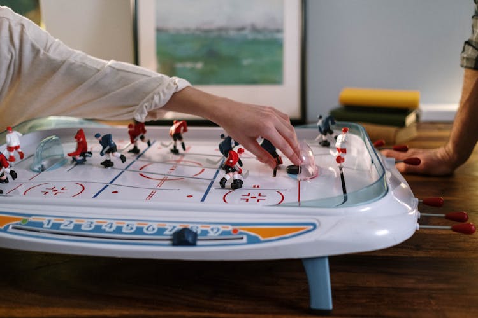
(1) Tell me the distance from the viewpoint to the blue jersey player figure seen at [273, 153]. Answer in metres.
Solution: Approx. 1.3m.
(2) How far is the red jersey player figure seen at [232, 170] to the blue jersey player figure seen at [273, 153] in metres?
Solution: Approx. 0.1m.
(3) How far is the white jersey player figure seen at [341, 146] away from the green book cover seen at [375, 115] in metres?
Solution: Approx. 0.7m.
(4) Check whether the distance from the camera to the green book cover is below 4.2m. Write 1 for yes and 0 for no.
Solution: 1
